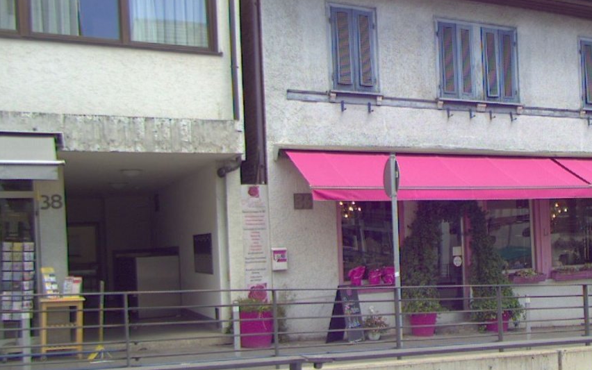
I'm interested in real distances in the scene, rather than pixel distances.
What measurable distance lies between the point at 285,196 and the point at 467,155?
3.78 meters

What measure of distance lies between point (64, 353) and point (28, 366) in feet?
3.56

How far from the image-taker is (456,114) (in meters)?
13.7

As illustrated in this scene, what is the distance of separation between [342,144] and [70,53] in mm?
4547

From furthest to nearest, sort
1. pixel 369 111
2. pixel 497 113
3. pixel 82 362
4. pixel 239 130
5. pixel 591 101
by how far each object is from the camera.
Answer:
pixel 591 101 > pixel 497 113 > pixel 369 111 > pixel 239 130 > pixel 82 362

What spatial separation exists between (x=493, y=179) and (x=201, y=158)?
5284 mm

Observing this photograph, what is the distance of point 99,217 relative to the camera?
20.0 m

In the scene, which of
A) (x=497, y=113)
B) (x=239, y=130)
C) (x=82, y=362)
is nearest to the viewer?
(x=82, y=362)

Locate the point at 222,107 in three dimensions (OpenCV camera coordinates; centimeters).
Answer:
(-118, -125, 1206)

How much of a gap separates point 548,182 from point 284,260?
5229 millimetres

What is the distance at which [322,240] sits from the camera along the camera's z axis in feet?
41.3

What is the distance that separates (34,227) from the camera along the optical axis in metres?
11.1

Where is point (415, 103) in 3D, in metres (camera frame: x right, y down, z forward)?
(2.35, -1.54, 13.37)

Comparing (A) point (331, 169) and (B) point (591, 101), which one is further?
(B) point (591, 101)

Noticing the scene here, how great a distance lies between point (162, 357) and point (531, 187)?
7.17 m

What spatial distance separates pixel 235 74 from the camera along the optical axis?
40.0 ft

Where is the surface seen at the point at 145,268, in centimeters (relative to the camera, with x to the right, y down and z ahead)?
(-317, 175, 1541)

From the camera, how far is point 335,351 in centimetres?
1045

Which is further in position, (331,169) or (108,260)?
(108,260)

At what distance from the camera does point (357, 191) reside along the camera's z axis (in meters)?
11.3

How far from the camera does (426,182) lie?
1176 centimetres

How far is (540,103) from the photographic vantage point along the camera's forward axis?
14.4 m

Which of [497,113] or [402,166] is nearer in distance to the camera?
[402,166]
